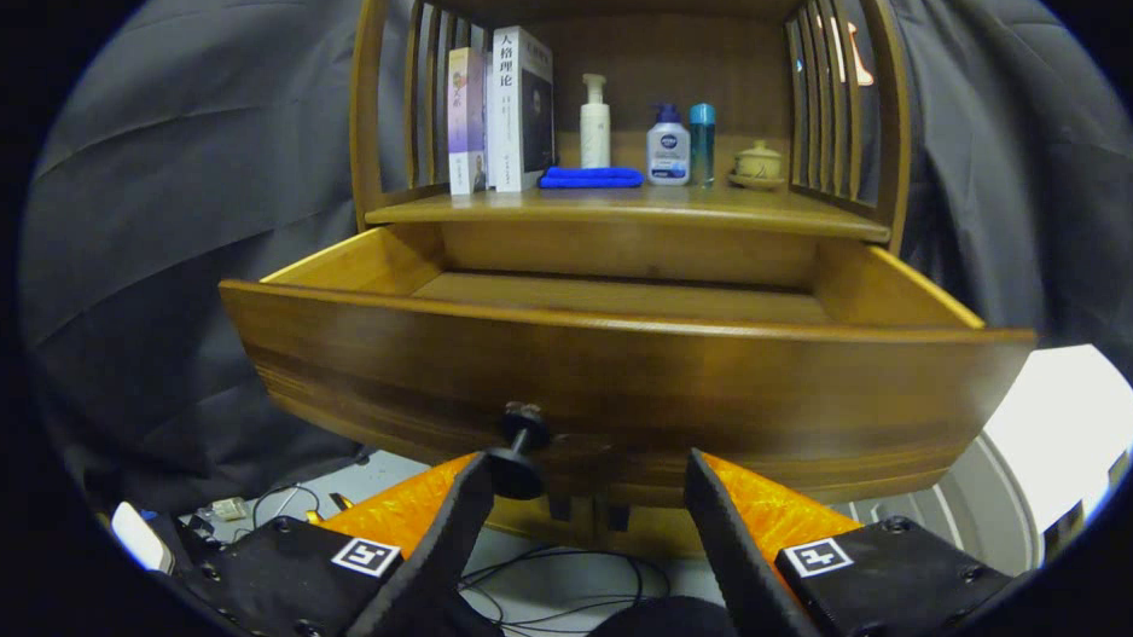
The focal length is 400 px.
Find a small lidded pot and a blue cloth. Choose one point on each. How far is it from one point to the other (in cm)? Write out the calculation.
Small lidded pot: pixel (759, 162), depth ≈ 50.2 cm
Blue cloth: pixel (592, 178), depth ≈ 49.9 cm
Offset across the image ≈ 24.3 cm
Depth offset = 50.2 − 49.9 = 0.3 cm
Total distance = √(offset across the image² + depth offset²) = √(24.3² + 0.3²) = 24.3 cm
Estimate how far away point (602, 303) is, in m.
0.427
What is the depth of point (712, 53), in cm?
51.4
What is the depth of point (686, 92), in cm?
55.8
